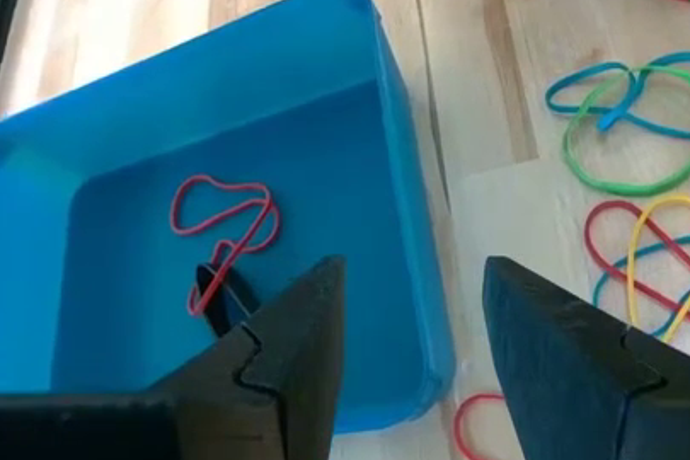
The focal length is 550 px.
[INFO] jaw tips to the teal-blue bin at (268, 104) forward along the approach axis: 0.21 meters.
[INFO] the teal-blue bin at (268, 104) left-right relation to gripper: Left.
